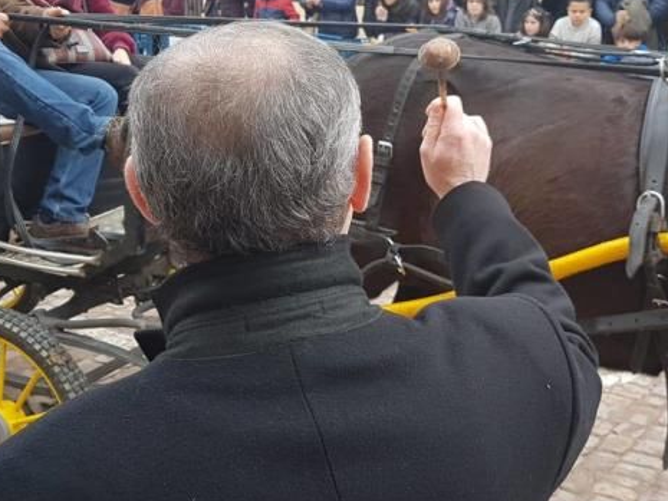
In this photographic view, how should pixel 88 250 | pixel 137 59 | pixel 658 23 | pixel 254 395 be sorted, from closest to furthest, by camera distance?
pixel 254 395
pixel 88 250
pixel 137 59
pixel 658 23

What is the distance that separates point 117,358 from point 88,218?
520 millimetres

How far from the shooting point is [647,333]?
107 inches

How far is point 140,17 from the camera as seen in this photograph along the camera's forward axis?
3349 mm

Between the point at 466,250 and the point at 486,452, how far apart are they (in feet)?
1.47

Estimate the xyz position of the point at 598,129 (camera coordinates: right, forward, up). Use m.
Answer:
(0.71, 2.74, 0.32)

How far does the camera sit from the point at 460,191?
1.62 metres

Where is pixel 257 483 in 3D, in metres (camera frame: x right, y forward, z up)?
(-0.08, 1.06, -0.24)

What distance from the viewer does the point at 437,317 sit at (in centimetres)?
124

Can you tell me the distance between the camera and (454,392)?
1.14 metres

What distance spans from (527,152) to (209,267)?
1.82 meters

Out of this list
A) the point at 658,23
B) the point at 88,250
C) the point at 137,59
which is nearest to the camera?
the point at 88,250

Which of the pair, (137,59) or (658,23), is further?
(658,23)

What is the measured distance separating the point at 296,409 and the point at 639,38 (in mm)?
6939

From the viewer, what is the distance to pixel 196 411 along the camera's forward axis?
1.08m

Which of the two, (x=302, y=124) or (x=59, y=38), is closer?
(x=302, y=124)

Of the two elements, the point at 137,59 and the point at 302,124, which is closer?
the point at 302,124

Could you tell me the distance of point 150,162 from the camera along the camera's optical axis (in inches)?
44.8

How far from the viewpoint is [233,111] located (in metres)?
1.10

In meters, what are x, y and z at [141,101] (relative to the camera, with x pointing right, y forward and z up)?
(-0.22, 1.16, 0.17)

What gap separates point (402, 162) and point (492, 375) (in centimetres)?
196

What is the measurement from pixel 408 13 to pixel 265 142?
8.51 meters

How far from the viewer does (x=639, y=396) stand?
4.65 meters
